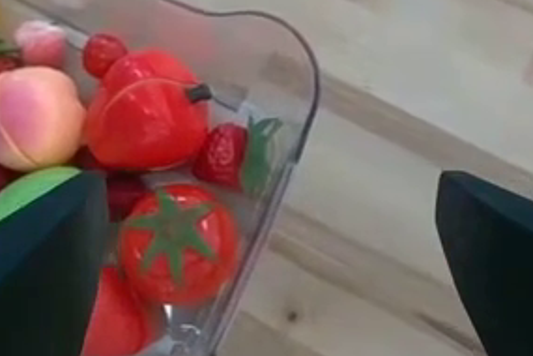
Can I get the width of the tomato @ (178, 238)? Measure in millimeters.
54

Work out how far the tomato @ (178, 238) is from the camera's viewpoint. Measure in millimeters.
267

